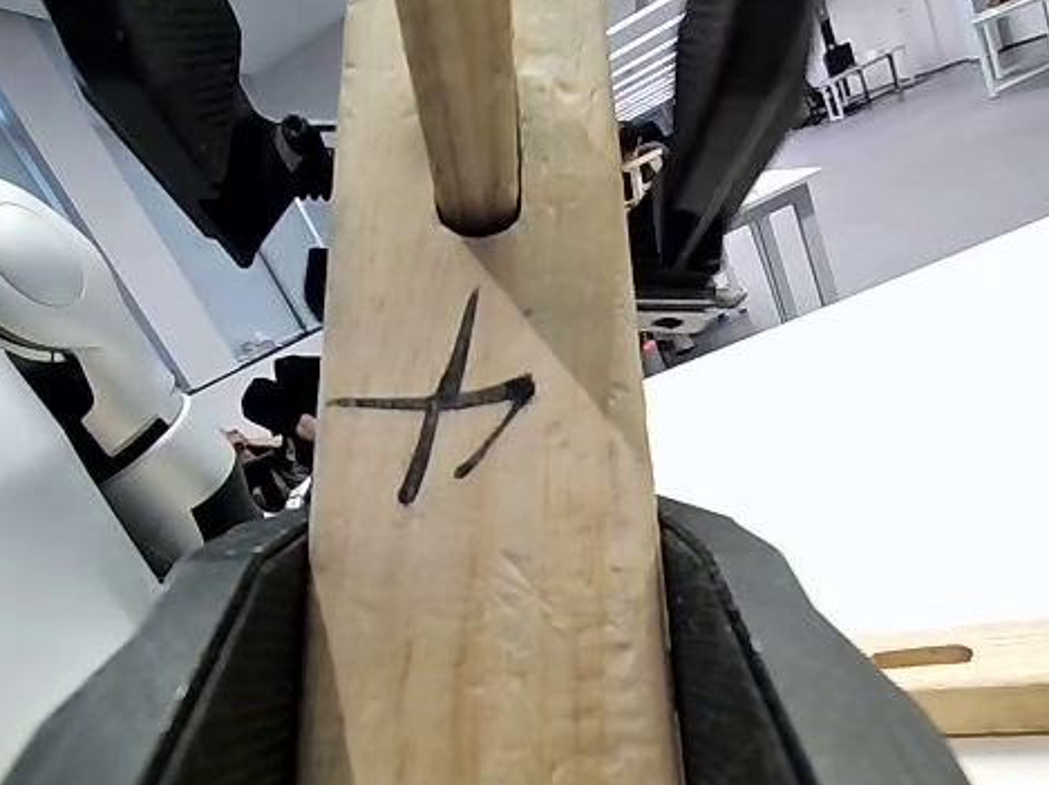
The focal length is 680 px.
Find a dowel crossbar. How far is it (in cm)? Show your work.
Location: (450, 48)
Edges: (409, 79), (512, 58)
Size in pixels = sqrt((512 - 409)^2 + (79 - 58)^2) = 105 px
Actual size: about 1.1 cm
Distance = focal length * actual size / size in pixels = 680 * 1.1 / 105 = 7.1 cm
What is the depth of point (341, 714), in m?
0.077
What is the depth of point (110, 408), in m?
0.327
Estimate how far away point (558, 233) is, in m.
0.092
